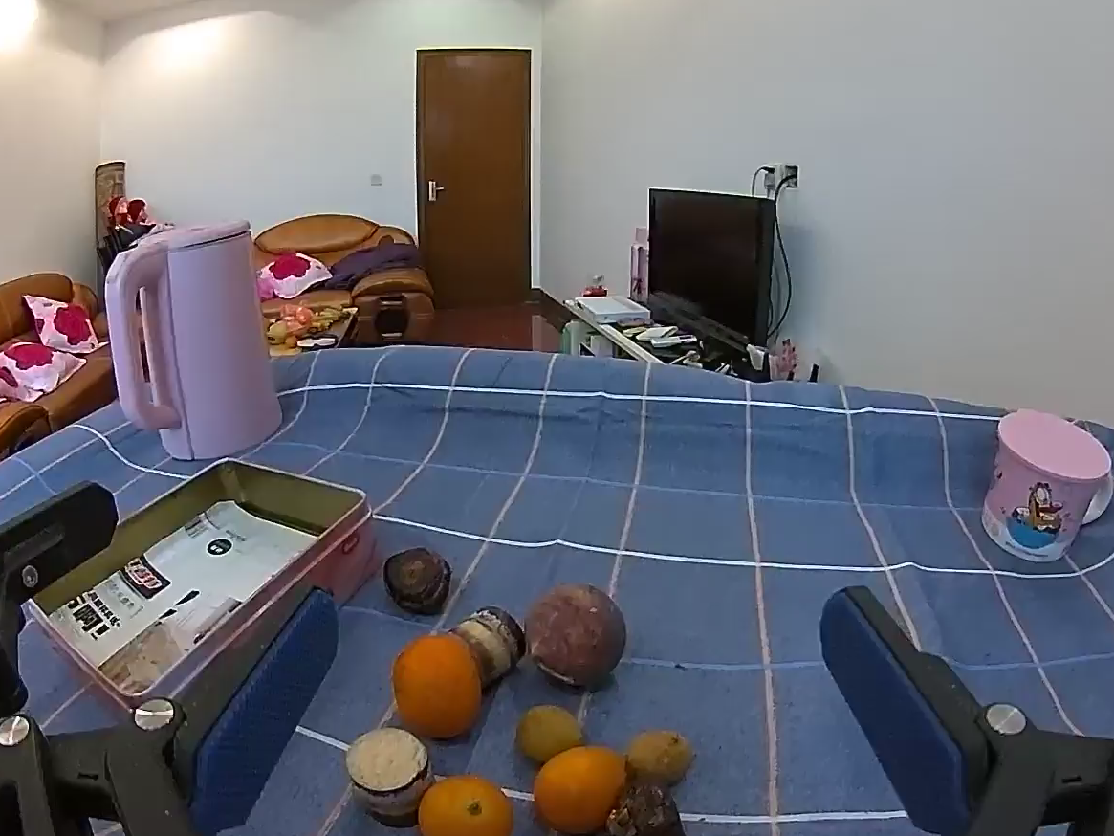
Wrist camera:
- To swap the places of the tall pink kettle at pixel (211, 397) and the pink cartoon cup at pixel (1050, 467), which way in the image must the tall pink kettle at pixel (211, 397) move, left or right?
(1) right
(2) left
- (1)
- Would a gripper moving from the tall pink kettle at pixel (211, 397) to the large purple-brown round fruit at pixel (578, 635) need to go leftward in the frame?
(1) no
(2) yes
- (1)
- Were the two exactly the same model, which would appear bigger in this gripper's view, the large purple-brown round fruit at pixel (578, 635) or the tall pink kettle at pixel (211, 397)?
(1) the large purple-brown round fruit
(2) the tall pink kettle
- (1)
- If the large purple-brown round fruit at pixel (578, 635) is handed over to where the pink cartoon cup at pixel (1050, 467) sits, which way does it travel in the image, left or right?
(1) right
(2) left
- (1)
- Suppose a lens blur is added that grows stronger with distance from the camera. Which of the pink cartoon cup at pixel (1050, 467) or the tall pink kettle at pixel (211, 397) would be more blurred?
(1) the tall pink kettle
(2) the pink cartoon cup
- (1)
